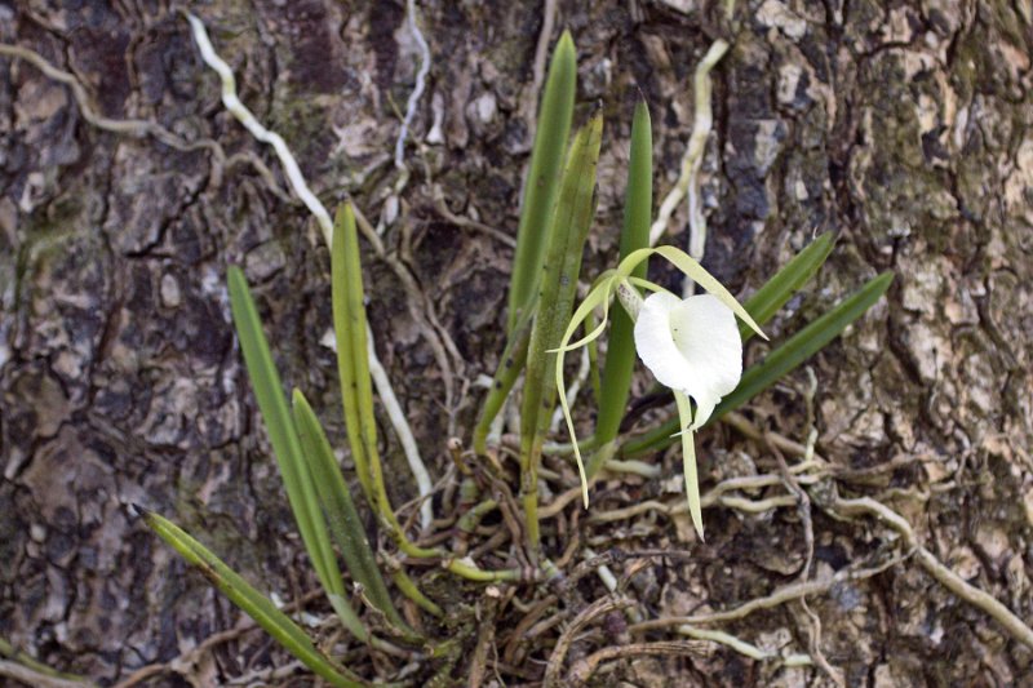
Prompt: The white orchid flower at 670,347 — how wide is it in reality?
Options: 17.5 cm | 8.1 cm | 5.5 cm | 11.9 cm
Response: 5.5 cm

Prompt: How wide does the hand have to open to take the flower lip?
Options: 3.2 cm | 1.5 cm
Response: 3.2 cm

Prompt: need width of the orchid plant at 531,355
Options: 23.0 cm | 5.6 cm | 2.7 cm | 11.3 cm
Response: 23.0 cm

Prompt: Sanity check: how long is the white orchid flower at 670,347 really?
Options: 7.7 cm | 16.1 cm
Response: 7.7 cm

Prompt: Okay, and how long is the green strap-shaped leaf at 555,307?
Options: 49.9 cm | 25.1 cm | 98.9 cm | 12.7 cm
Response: 12.7 cm

